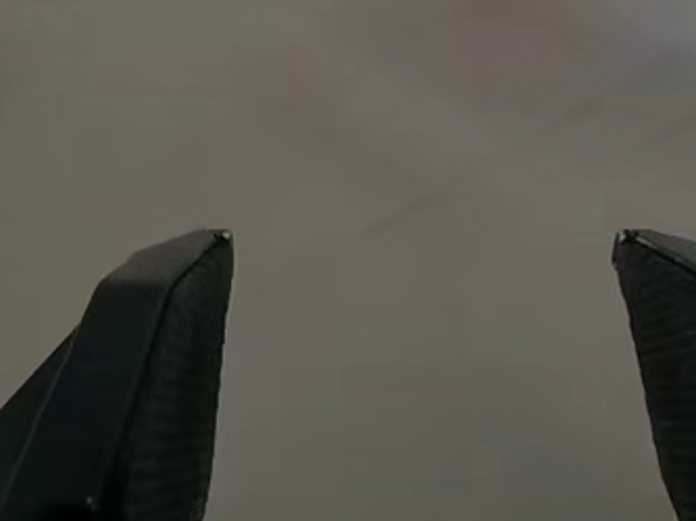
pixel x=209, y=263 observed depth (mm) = 91
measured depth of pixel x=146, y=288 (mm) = 77
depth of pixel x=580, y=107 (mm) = 394
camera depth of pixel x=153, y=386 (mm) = 68
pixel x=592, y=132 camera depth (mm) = 377
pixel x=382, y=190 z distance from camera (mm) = 356
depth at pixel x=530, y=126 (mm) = 386
